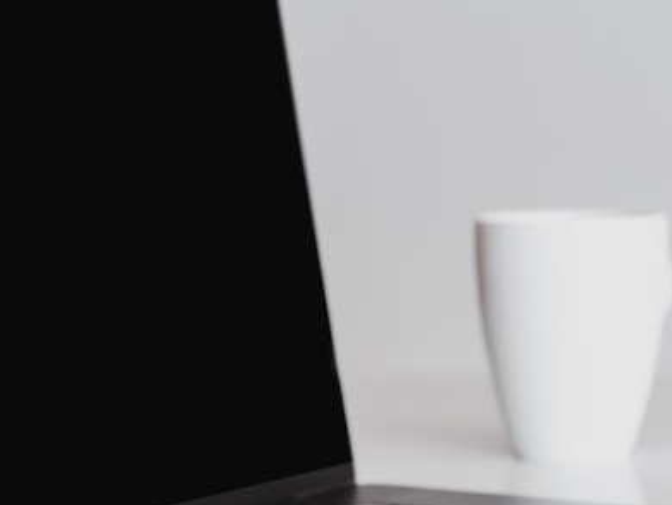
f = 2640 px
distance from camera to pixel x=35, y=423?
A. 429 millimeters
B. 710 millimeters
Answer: B. 710 millimeters
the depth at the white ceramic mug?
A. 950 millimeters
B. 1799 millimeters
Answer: A. 950 millimeters
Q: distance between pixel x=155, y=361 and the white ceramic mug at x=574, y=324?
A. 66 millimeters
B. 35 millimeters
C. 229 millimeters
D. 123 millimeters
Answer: C. 229 millimeters
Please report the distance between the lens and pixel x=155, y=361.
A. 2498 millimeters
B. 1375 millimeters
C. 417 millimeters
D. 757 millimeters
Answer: D. 757 millimeters
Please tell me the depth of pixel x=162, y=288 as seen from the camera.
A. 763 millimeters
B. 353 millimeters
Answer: A. 763 millimeters
